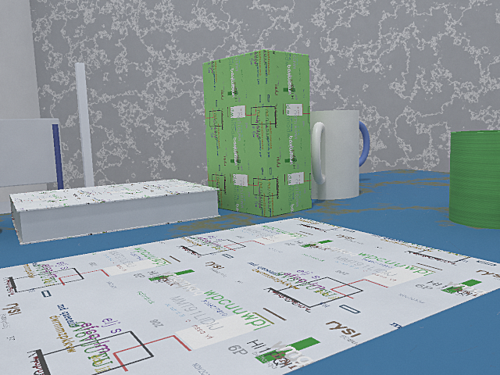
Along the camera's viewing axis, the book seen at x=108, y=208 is thirty-nine centimetres out.
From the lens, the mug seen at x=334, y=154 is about fifty-two centimetres away.
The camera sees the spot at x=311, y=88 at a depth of three hundred eighty-three centimetres.
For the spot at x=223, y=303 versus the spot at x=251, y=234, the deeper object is the spot at x=251, y=234.
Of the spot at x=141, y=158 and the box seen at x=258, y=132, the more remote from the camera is the spot at x=141, y=158.
